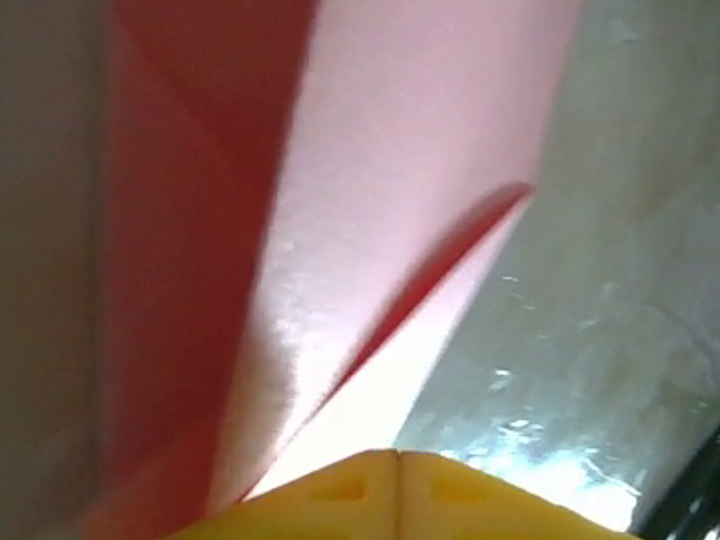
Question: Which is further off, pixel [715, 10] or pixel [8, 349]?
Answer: Pixel [715, 10].

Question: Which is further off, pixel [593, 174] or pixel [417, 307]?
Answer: Pixel [593, 174].

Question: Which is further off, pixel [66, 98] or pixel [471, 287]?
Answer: Pixel [471, 287].

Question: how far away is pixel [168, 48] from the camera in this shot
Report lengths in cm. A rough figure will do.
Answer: Roughly 8 centimetres.

